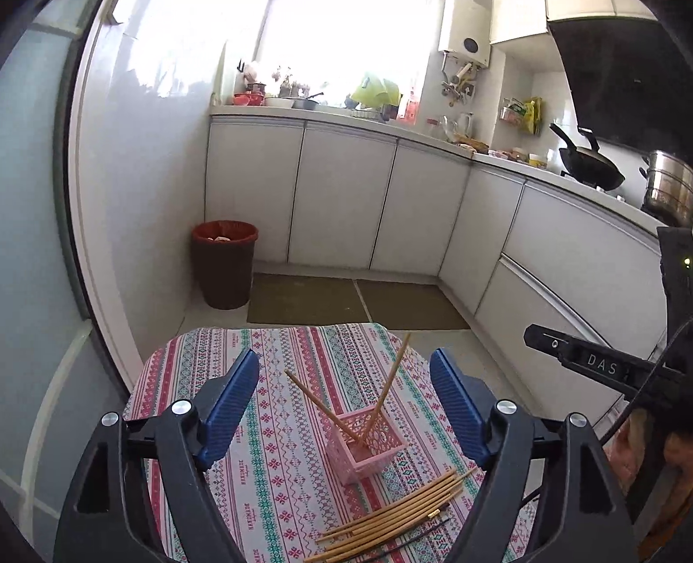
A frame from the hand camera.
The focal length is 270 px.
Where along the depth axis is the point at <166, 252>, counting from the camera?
70 centimetres
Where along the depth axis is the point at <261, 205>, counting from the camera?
109 centimetres
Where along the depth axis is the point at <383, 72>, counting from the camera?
136 centimetres
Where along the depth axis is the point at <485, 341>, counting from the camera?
106 centimetres
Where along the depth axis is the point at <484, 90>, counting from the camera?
128 centimetres
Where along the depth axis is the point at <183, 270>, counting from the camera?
87 centimetres
